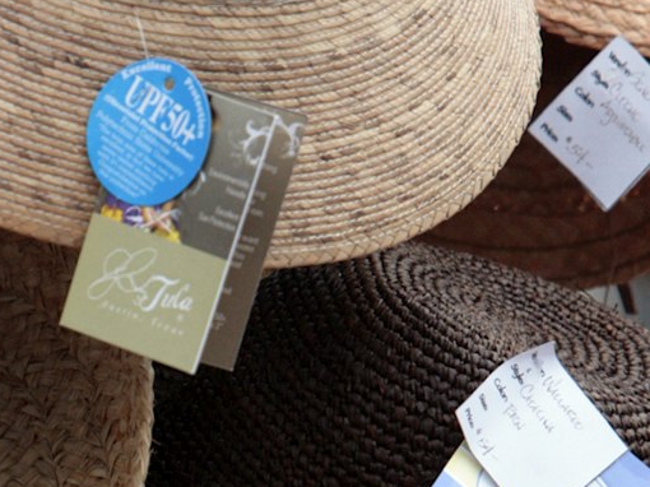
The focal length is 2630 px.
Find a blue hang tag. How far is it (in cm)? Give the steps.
Position in the image: (149, 131)
Edges: (130, 204), (167, 63)
Size in the image = √((167 − 130)² + (204 − 63)²) = 146 px
Physical size ≈ 4.7 cm
Distance = focal length × physical size ÷ size in the image = 2630 × 4.7 ÷ 146 = 84.7 cm
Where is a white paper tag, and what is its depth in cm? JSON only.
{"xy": [538, 434], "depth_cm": 93.9}
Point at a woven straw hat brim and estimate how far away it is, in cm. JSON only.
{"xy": [49, 14], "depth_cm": 84.3}
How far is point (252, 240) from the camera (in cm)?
84.5
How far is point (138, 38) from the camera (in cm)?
84.3
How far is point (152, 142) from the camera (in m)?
0.839
